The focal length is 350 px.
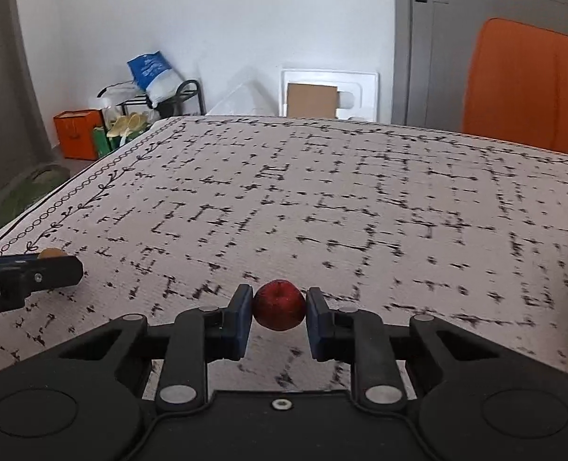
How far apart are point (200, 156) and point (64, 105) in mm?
2505

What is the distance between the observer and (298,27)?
1.436m

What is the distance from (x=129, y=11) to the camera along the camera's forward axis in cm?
159.1

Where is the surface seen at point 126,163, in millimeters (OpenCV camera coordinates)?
(-182, -76, 373)

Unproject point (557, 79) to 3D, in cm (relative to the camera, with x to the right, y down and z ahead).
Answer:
(54.9, -29.1, 48.8)

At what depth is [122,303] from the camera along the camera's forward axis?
0.667 ft

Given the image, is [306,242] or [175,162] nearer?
[306,242]

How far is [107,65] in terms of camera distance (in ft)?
6.073

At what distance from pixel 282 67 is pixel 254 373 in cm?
165.6

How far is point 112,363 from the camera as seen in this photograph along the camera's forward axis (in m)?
0.065

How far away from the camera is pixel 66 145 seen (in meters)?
2.135

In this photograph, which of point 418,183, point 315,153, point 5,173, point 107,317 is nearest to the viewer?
point 107,317

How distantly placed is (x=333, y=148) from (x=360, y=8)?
1322 millimetres

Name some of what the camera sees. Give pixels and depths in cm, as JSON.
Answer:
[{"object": "orange chair", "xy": [554, 93], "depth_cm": 49.8}, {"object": "small dark red fruit", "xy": [279, 305], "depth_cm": 12.5}]

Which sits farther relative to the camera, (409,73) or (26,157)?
(26,157)

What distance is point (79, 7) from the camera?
5.339ft

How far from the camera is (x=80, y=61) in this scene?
73.90 inches

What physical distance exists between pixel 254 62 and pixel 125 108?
0.880 m
